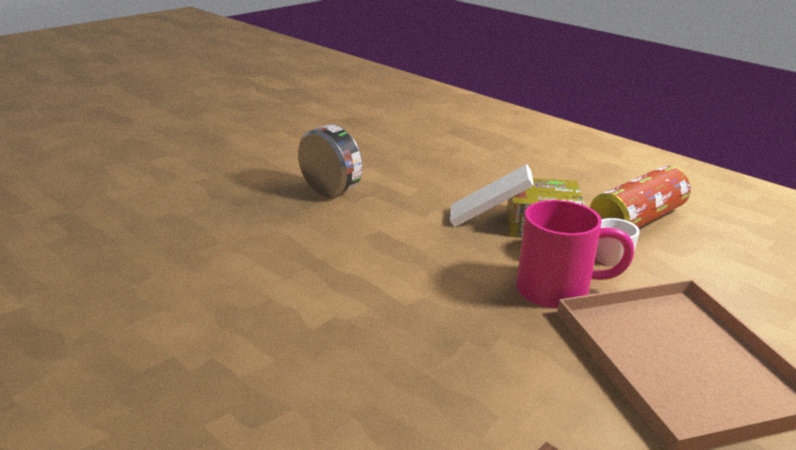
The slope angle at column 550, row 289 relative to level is 90 deg.
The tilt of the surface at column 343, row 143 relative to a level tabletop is 41 deg.
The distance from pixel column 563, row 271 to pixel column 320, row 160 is 33.6 cm.
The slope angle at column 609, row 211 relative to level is 90 deg.
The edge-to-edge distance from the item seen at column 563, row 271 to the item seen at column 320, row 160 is 23.8 cm.
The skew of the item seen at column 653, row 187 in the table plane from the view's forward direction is 49 deg.
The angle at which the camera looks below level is 29 deg.
